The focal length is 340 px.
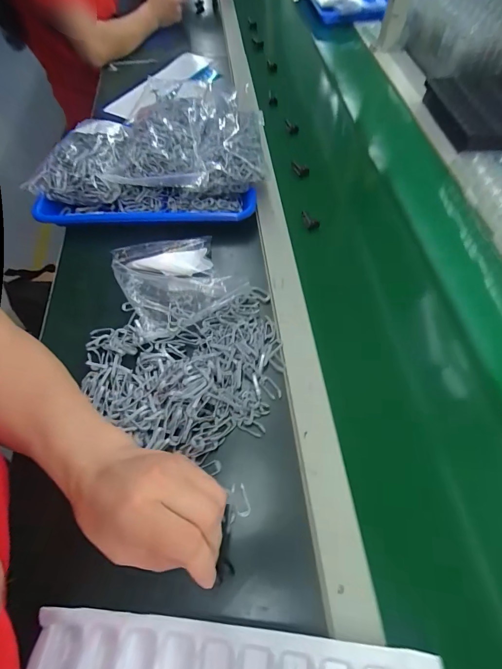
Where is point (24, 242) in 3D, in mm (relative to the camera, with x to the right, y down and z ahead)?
(-814, -329, 1234)

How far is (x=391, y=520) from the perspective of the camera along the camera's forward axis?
35.30 inches

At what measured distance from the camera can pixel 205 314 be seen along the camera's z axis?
434mm

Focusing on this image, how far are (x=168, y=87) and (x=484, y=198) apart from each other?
61.8cm

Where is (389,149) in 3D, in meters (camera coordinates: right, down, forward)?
(0.423, -0.565, 1.047)

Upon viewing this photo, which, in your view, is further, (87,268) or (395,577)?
(395,577)

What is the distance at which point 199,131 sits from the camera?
0.576m

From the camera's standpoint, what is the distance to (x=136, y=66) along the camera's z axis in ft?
2.565

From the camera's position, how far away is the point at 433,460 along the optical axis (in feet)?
2.978

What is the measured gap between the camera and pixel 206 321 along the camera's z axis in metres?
0.436

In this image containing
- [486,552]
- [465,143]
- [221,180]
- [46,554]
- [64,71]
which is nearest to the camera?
[46,554]

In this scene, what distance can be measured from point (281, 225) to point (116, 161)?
26.8 centimetres

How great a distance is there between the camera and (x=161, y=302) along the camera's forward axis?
437mm

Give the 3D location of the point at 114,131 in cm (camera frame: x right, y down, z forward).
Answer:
(-21.7, -32.3, 54.7)

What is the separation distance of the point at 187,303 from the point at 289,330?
135mm

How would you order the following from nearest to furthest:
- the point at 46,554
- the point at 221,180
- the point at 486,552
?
the point at 46,554 → the point at 221,180 → the point at 486,552

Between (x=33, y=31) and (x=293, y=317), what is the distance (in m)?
0.965

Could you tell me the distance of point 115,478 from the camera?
0.258m

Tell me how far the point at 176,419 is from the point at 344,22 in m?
1.104

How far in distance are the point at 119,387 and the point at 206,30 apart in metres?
1.037

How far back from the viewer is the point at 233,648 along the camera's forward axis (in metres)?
0.268

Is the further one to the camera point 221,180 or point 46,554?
point 221,180

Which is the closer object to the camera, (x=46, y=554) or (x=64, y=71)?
(x=46, y=554)
